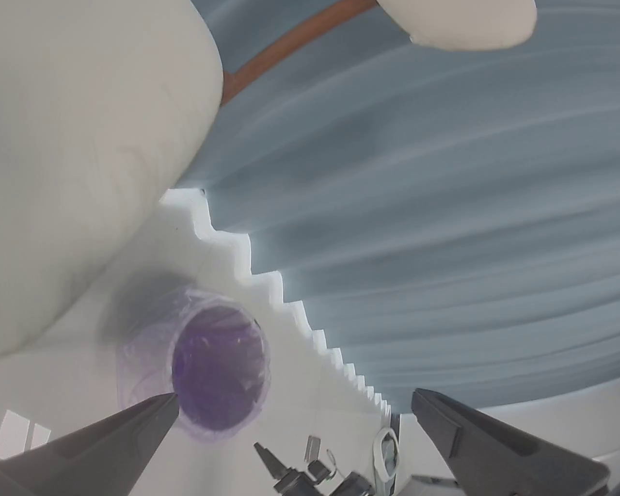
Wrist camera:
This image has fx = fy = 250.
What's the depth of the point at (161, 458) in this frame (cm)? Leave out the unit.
38.2
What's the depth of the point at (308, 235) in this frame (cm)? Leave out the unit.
72.8
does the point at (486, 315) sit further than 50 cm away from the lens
Yes.
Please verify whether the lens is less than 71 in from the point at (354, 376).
Yes.
